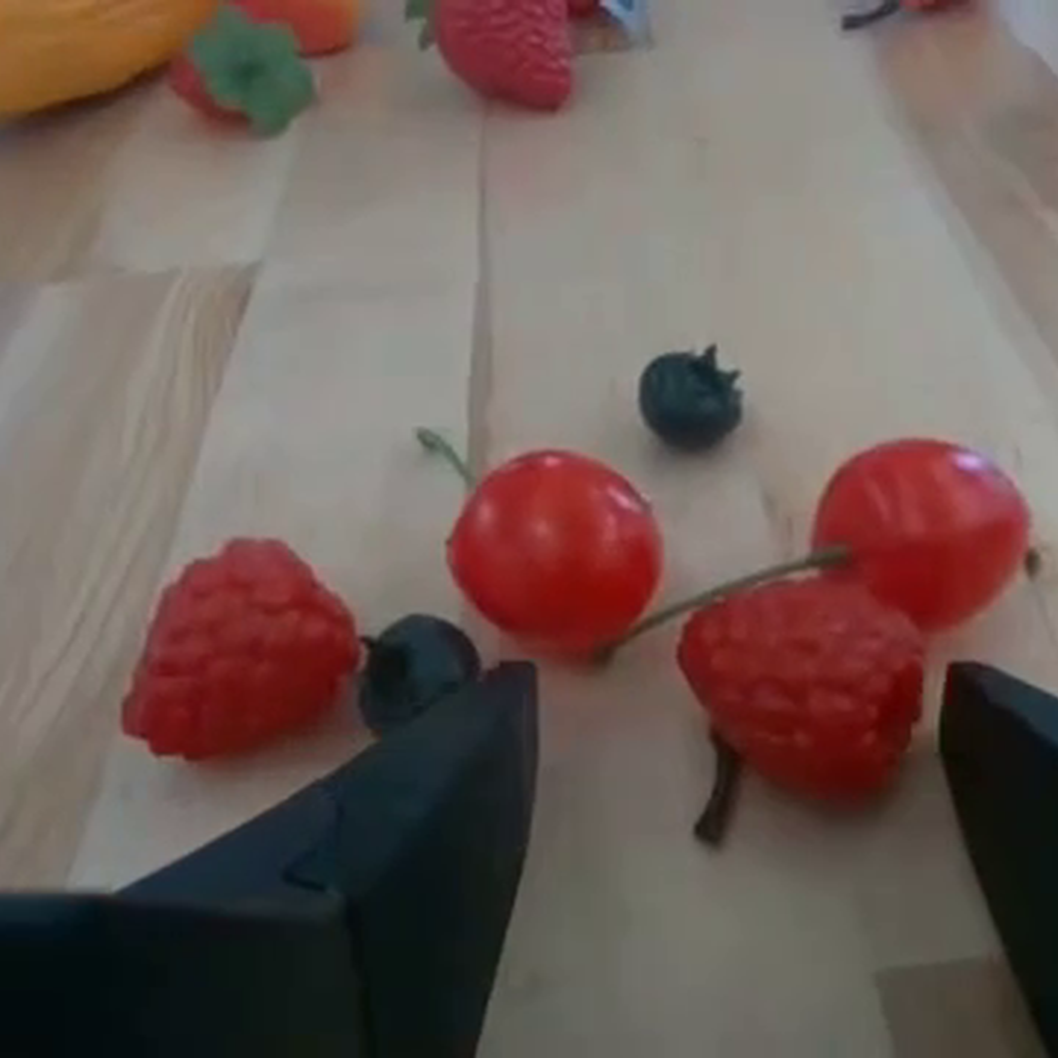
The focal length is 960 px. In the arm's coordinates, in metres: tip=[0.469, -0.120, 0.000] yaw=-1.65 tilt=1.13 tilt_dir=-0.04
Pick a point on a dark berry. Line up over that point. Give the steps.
Dark berry: at (689, 395)
Going straight down, the gripper lands at: (758, 704)
Gap right in the image ~ -0.007 m
Gap up in the image ~ 0.050 m
Image right, in the arm's axes = (cos(yaw), sin(yaw)) = (cos(-1.65), sin(-1.65)) = (-0.079, -0.997)
Image up, in the arm's axes = (-sin(yaw), cos(yaw)) = (0.997, -0.079)
Move = gap right * image right + gap up * image up = -0.007 * (-0.079, -0.997) + 0.050 * (0.997, -0.079) = (0.050, 0.003) m
New position = tip + move = (0.469, -0.120) + (0.050, 0.003) = (0.519, -0.117) m
Distance to move = sqrt(0.050**2 + 0.003**2) = 0.050 m
Lined up to begin with (within 0.02 m)? 0.050 >= 0.02, so no
